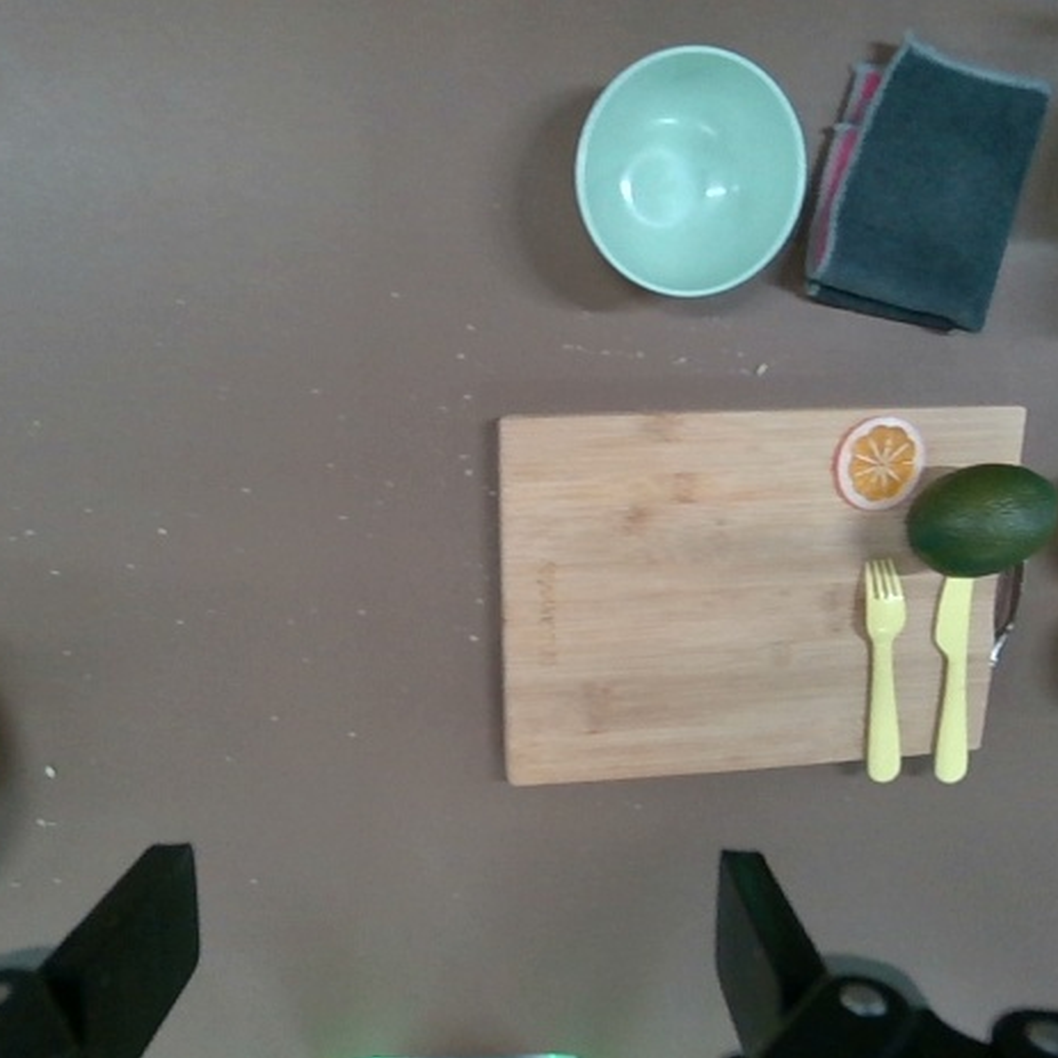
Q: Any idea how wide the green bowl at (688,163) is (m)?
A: About 0.117 m.
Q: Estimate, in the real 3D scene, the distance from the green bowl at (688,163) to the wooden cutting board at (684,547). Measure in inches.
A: Straight line: 8.6 in.
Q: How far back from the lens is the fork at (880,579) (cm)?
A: 55.4 cm.
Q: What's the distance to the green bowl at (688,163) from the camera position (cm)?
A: Approximately 48.4 cm.
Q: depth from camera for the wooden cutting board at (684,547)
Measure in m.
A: Depth: 0.541 m.
